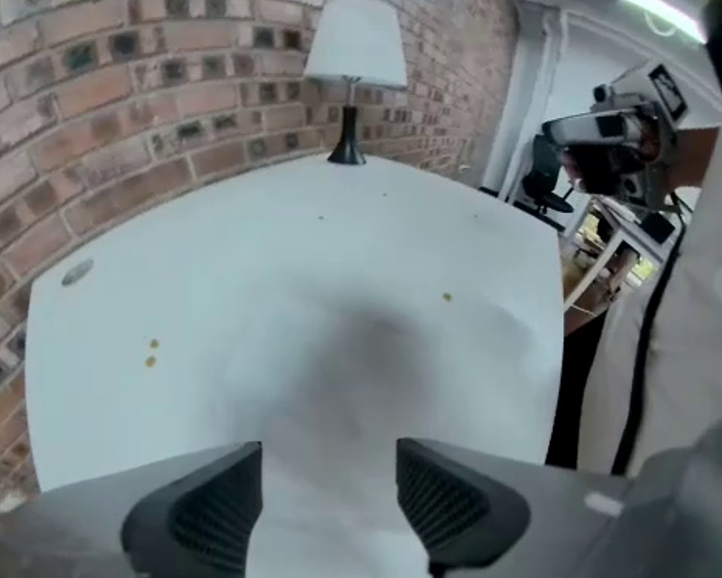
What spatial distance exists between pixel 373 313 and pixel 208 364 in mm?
135

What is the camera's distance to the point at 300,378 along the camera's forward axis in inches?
5.64

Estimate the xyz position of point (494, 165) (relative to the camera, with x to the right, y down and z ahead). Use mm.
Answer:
(1739, -1611, 2793)

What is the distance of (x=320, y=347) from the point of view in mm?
164

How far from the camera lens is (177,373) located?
0.417 feet

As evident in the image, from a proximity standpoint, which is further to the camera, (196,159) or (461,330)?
(196,159)

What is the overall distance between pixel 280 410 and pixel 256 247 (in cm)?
18.7

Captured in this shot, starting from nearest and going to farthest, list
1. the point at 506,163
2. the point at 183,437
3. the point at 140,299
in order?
1. the point at 183,437
2. the point at 140,299
3. the point at 506,163

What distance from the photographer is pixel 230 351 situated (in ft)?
0.488

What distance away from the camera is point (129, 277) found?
19.0 cm

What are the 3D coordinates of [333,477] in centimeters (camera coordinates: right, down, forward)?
(-1.2, 10.1, 10.2)

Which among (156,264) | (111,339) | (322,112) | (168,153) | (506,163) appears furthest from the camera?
(506,163)

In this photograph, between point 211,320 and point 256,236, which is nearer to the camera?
point 211,320

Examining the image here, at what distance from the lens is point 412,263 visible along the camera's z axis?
25.9 cm

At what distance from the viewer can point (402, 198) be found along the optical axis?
1.338 feet

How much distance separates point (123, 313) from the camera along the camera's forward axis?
0.508 ft

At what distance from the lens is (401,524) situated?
8.8 cm

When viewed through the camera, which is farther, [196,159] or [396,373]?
[196,159]

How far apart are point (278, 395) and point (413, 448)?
0.307 feet

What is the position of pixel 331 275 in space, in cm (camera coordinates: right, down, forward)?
(-2.8, -1.3, 22.6)

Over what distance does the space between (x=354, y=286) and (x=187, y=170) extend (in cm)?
40.6

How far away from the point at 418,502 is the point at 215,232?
0.331 m

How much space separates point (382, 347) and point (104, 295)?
0.293 metres
